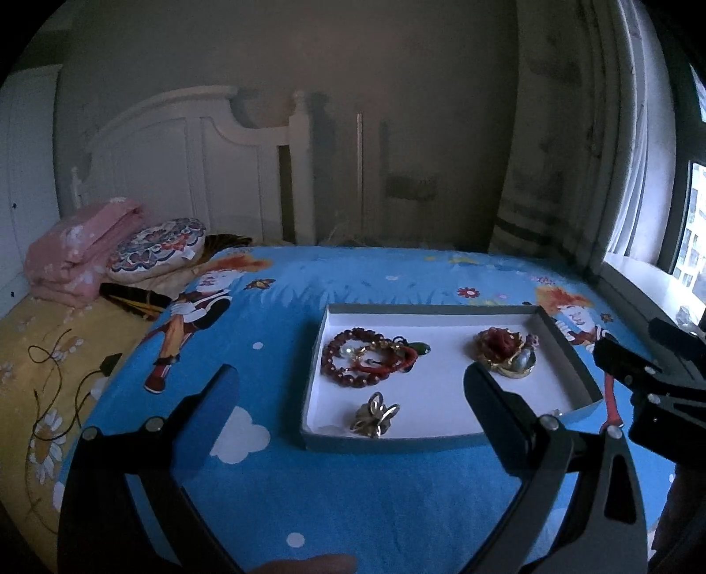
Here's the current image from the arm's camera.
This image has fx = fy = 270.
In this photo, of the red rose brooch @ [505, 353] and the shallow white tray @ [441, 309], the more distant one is the shallow white tray.
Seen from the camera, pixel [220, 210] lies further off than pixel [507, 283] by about 538 mm.
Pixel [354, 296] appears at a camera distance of 400 mm.
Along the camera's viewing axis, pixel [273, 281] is 426 mm out.
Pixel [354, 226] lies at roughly 995 mm from the camera.
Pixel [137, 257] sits 603 mm from the camera.
